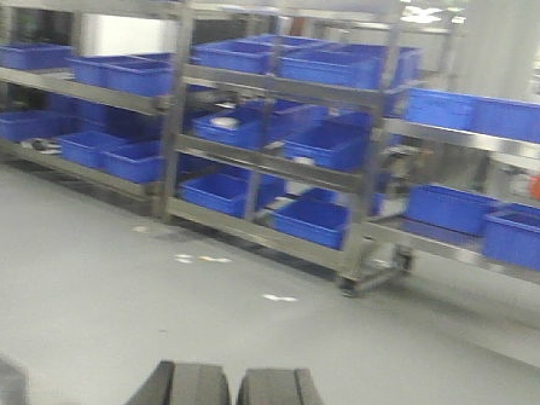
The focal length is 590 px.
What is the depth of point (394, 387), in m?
2.070
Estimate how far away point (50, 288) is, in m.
2.511
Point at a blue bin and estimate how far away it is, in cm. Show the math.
Pixel: (441, 206)
Edges: (447, 227), (456, 190)
Span in pixels = √((456 − 447)² + (227 − 190)²) = 38 px
Actual span ≈ 17.9 cm
Distance = focal length × actual span / span in pixels = 590 × 17.9 / 38 = 277.9 cm
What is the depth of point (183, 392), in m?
0.105
